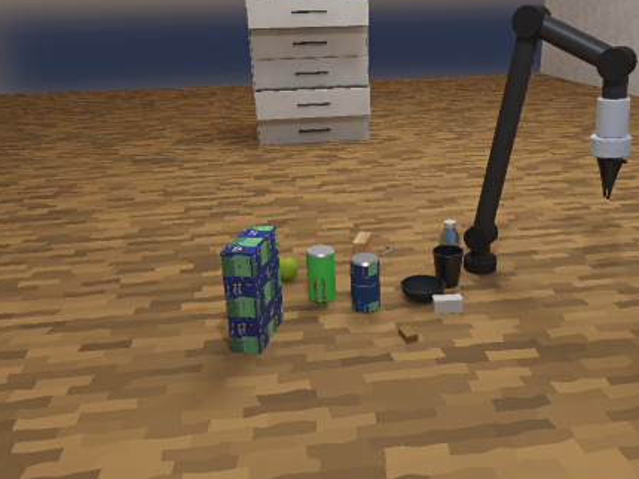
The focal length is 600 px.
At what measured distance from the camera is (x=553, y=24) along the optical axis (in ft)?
3.981

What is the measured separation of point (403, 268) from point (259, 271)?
19.81 inches

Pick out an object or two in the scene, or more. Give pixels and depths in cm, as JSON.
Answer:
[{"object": "bowl", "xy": [422, 286], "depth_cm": 142.7}, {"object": "can", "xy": [364, 283], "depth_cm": 131.3}, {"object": "box", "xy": [253, 289], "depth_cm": 116.4}]

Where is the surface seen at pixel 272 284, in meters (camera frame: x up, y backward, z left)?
(-0.094, -1.264, 0.095)

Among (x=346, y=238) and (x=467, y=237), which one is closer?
(x=467, y=237)

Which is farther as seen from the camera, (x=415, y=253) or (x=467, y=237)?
(x=415, y=253)

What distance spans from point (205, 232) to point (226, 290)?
74.9 cm

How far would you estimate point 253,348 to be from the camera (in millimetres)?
1214

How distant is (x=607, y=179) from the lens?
49.18 inches

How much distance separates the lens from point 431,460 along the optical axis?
0.898 metres

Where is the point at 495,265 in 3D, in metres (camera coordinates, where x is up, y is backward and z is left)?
(-0.066, -1.498, -0.447)

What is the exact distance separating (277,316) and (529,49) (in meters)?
0.790

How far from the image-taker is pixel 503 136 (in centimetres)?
135.3

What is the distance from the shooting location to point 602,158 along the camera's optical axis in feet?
4.108

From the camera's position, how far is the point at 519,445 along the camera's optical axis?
911 millimetres

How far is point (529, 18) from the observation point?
48.21 inches

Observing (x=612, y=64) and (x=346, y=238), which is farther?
(x=346, y=238)

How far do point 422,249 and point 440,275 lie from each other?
0.255 m
